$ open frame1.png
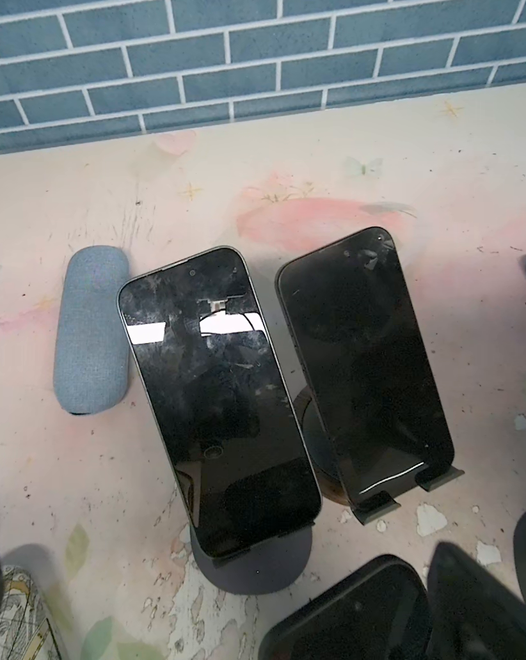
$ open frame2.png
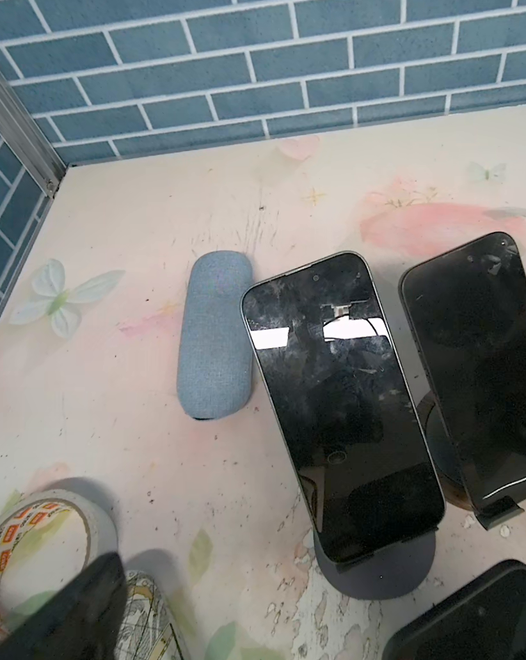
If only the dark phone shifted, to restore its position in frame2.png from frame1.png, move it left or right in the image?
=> right
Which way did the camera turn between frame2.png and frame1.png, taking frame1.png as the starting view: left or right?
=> left
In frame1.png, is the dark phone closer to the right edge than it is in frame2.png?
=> no
